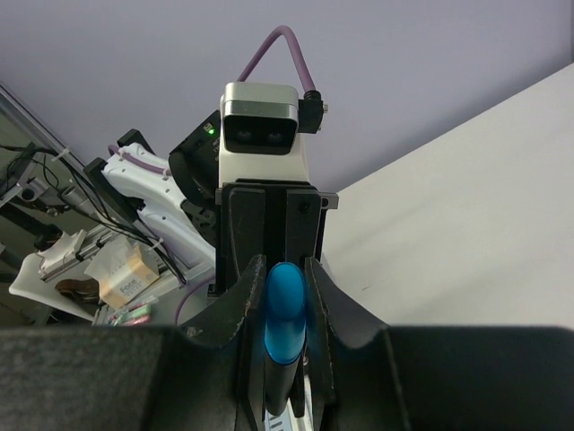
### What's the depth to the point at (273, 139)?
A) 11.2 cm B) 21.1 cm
B

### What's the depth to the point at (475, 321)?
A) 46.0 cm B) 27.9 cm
A

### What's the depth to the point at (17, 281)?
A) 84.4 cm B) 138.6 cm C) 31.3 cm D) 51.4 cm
B

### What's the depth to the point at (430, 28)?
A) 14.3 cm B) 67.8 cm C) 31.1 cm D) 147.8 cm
B

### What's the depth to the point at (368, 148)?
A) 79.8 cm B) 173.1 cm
A

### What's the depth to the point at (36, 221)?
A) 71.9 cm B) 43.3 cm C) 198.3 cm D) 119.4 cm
D

